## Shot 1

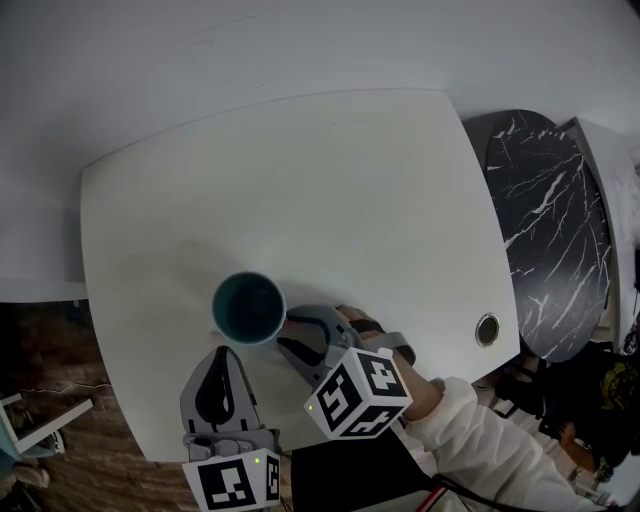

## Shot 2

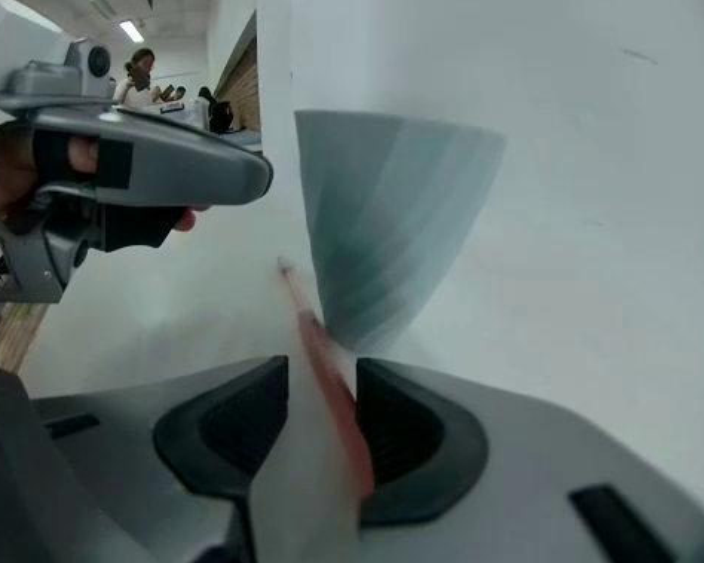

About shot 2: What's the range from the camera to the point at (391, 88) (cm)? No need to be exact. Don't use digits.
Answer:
Forty centimetres
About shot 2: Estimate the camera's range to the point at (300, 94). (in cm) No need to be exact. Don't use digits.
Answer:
Forty centimetres
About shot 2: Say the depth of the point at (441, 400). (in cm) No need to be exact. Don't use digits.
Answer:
Six centimetres
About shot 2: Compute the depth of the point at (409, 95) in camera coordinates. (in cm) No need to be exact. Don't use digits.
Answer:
Thirty-eight centimetres
